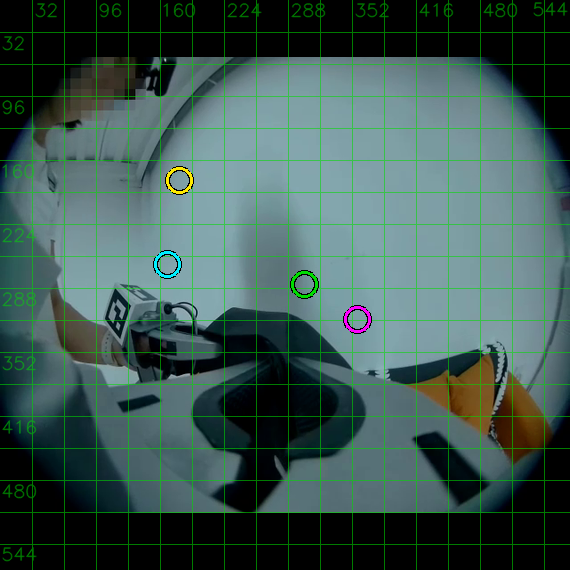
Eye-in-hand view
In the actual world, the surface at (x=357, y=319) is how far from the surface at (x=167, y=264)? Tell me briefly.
Somewhere around 1.194 m.
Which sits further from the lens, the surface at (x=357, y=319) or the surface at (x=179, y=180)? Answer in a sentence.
The surface at (x=179, y=180) is farther.
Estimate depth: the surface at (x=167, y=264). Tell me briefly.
About 0.803 m from the camera.
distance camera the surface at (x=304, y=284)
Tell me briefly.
Looks like 0.409 m.
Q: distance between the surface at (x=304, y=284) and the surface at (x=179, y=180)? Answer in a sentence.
It's about 1.007 m.
